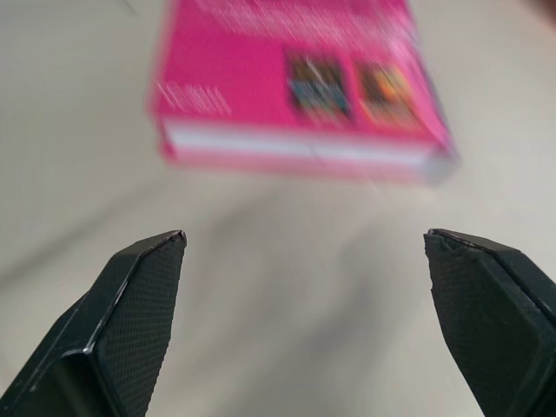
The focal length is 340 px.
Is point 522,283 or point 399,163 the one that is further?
point 399,163

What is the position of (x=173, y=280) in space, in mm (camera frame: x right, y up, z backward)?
(-27, -19, -91)

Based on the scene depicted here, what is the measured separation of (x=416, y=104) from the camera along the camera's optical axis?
0.599ft

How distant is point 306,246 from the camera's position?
0.15 meters

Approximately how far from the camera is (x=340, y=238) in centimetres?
15.7

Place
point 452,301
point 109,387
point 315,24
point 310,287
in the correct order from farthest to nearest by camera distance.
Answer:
point 315,24
point 310,287
point 452,301
point 109,387

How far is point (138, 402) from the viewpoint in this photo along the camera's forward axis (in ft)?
0.22

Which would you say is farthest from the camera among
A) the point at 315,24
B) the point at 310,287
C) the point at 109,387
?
the point at 315,24

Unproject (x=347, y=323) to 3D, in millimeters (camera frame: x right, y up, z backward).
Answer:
(29, -45, -132)

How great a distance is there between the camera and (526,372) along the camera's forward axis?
0.06m

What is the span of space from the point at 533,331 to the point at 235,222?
11.4 centimetres

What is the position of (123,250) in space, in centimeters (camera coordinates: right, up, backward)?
(-3.4, -1.0, -7.8)

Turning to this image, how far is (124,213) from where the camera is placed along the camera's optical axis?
14.8 cm

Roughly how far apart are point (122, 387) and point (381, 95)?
0.17 m

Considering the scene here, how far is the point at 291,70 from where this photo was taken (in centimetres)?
17.6

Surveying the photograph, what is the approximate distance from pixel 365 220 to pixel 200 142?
0.287 feet

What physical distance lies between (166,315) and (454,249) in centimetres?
7.3

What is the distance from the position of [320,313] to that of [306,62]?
0.13 meters

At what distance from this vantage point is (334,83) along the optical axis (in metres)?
0.18

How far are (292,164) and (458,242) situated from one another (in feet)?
0.34

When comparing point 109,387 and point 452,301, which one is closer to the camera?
point 109,387

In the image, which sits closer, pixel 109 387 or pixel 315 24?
pixel 109 387

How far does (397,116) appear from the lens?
0.18m
